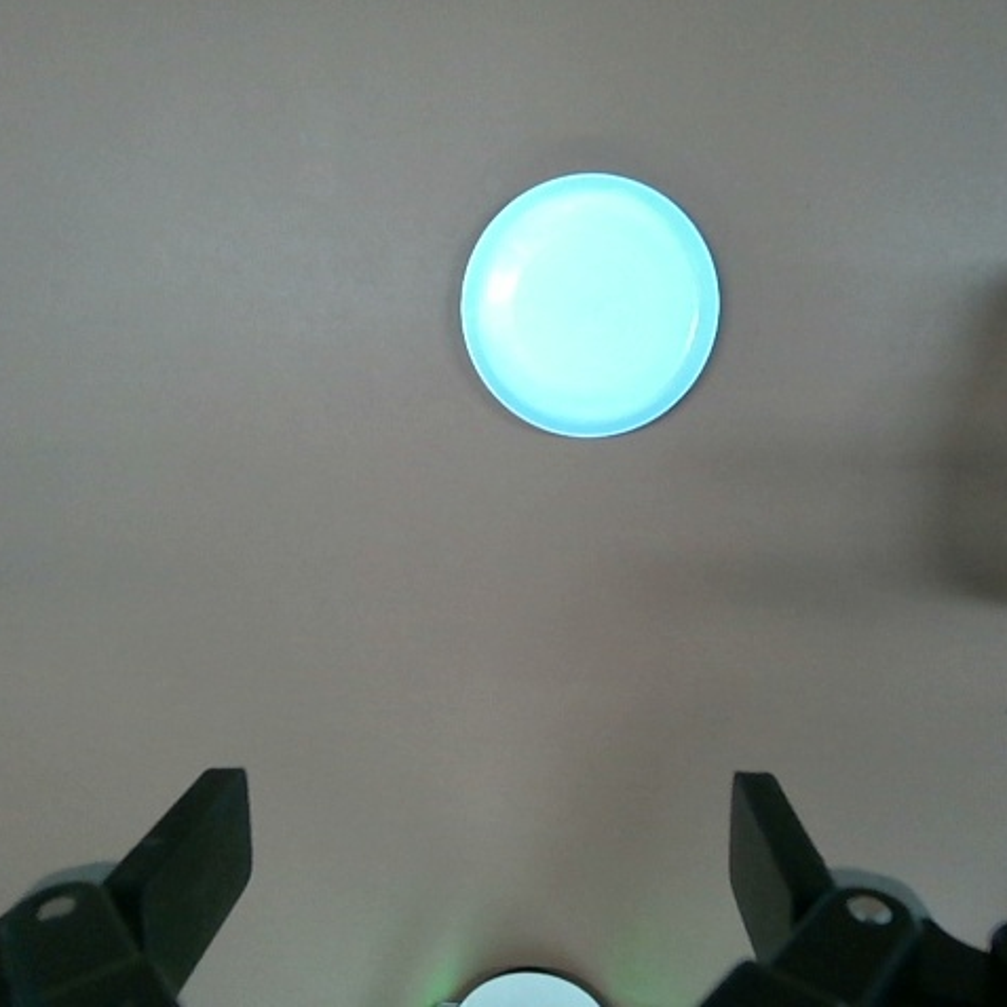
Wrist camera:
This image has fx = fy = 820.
estimated width of the light blue plate: 0.186 metres
